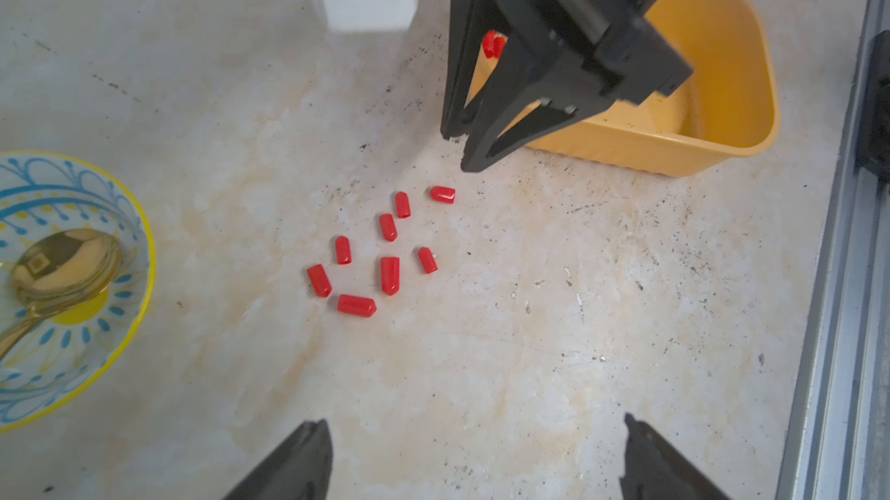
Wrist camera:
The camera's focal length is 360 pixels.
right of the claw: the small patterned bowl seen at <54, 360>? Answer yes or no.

no

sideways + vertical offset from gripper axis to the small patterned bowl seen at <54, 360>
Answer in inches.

left by 8.6 in, down by 2.2 in

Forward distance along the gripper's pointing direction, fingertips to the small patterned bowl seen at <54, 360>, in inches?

approx. 3.1 in

